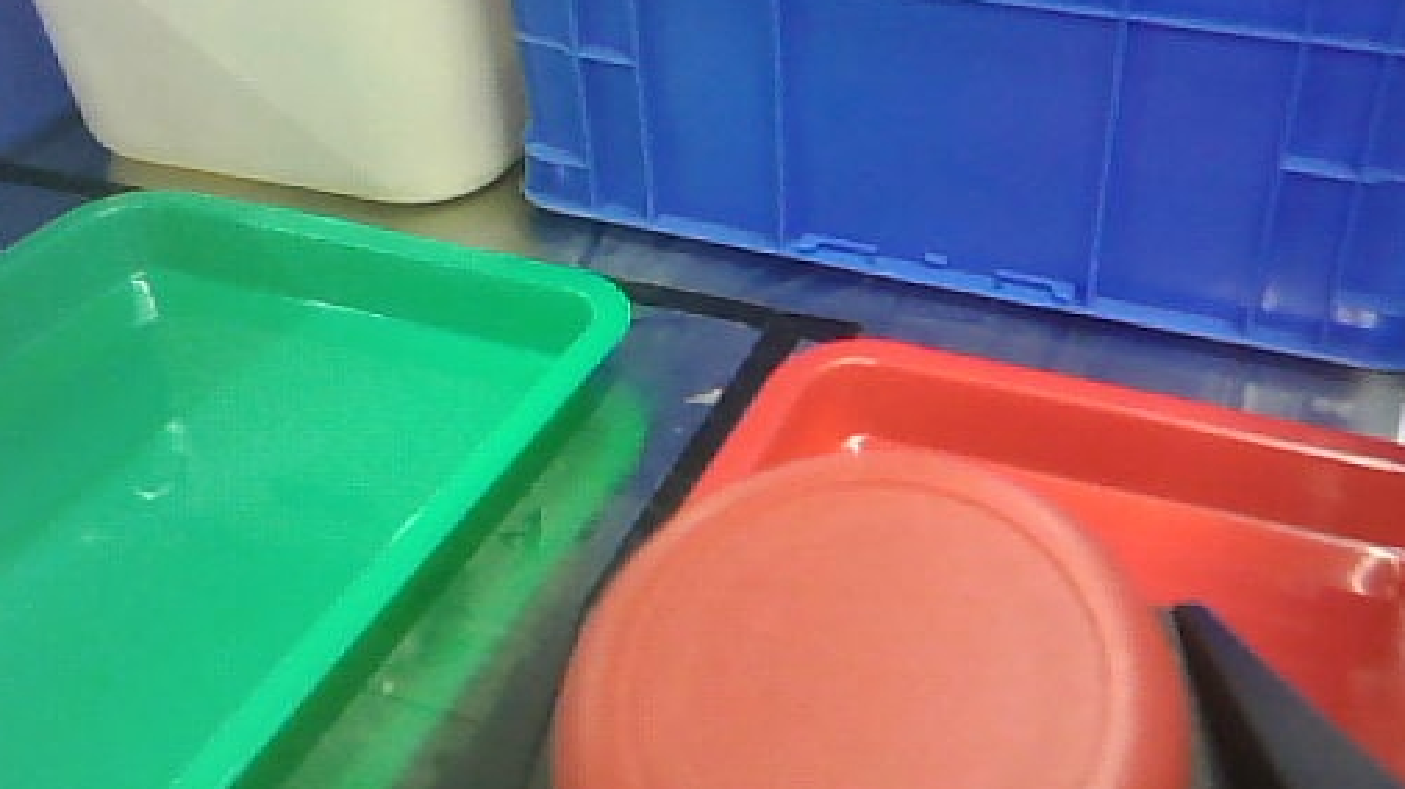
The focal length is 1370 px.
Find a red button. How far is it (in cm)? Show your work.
Pixel: (870, 732)
Endpoints: (556, 750), (1187, 750)
Size in the image = 1187 − 556 = 631 px
Physical size ≈ 3.8 cm
Depth = focal length × physical size / size in the image = 1370 × 3.8 / 631 = 8.3 cm
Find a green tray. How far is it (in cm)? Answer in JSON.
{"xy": [259, 407], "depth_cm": 52.7}
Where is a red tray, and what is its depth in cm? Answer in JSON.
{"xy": [1389, 573], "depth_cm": 45.8}
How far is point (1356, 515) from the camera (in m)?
0.466
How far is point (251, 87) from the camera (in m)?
0.625
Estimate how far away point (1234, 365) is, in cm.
55.6
